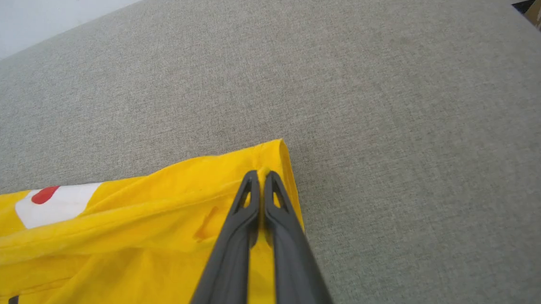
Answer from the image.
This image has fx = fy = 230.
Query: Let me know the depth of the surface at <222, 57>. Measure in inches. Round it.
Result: 9 inches.
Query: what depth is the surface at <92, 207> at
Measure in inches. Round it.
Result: 6 inches.
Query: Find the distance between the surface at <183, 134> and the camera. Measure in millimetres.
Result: 190 millimetres.
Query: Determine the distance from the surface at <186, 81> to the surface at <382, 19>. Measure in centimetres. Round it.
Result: 19 centimetres.
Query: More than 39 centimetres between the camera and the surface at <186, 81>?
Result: Nope.
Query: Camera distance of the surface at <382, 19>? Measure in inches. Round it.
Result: 8 inches.
